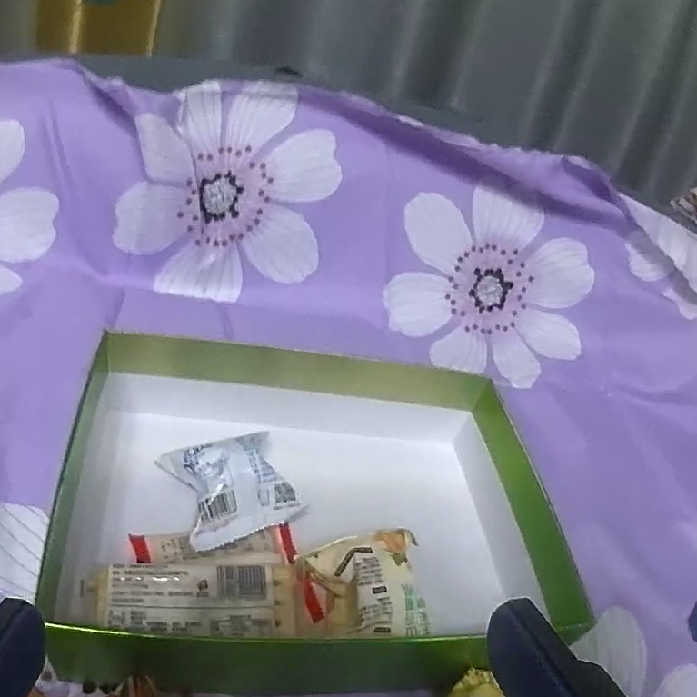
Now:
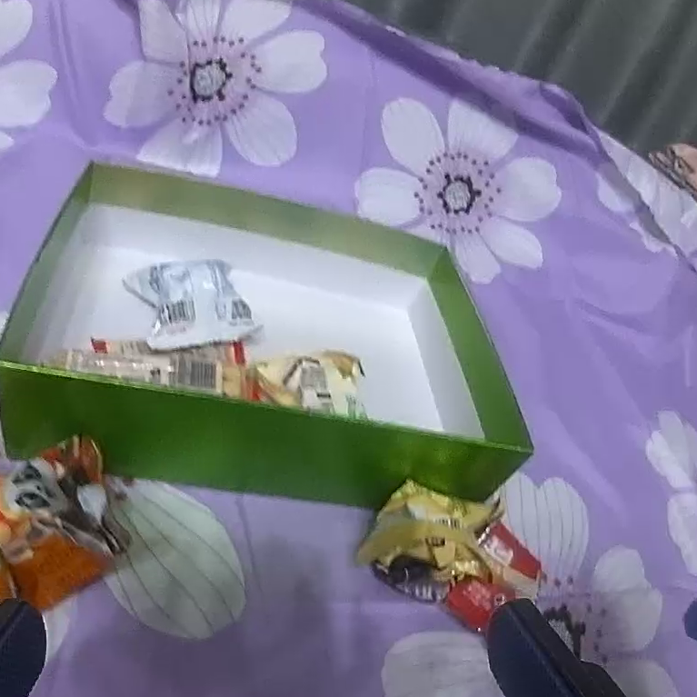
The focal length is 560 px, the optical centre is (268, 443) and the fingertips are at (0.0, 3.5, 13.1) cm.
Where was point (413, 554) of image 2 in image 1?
out of view
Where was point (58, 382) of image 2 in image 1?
[108, 637]
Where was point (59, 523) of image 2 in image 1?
out of view
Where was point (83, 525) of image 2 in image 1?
out of view
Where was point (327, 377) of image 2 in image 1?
[381, 567]
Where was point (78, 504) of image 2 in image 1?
out of view
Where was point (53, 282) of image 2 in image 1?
[82, 475]
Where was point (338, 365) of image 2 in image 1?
[391, 549]
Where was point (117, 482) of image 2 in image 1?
out of view
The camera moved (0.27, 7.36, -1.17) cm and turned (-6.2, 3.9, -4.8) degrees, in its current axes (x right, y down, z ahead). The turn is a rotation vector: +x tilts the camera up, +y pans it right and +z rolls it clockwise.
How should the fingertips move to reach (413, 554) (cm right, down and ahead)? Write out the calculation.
Same point in image 1: out of view, so can't triangulate
Depth by eye ~ 25.4 cm
Right of the camera ~ 6.8 cm
Down from the camera ~ 5.2 cm
Offset = (right, down, depth) - fingertips = (6.8, 5.2, 25.4) - (0.0, 3.5, 13.1) = (6.8, 1.7, 12.3) cm
Would closing now pinch that exact spot? no
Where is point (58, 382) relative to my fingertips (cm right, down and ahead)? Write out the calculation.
Same point in image 1: (108, 637)
Lens distortion: too large to triangulate
Depth by eye ~ 21.9 cm
Right of the camera ~ -8.7 cm
Down from the camera ~ -2.5 cm
Offset = (right, down, depth) - fingertips = (-8.7, -2.5, 21.9) - (0.0, 3.5, 13.1) = (-8.7, -6.0, 8.8) cm
Would closing now pinch that exact spot? no
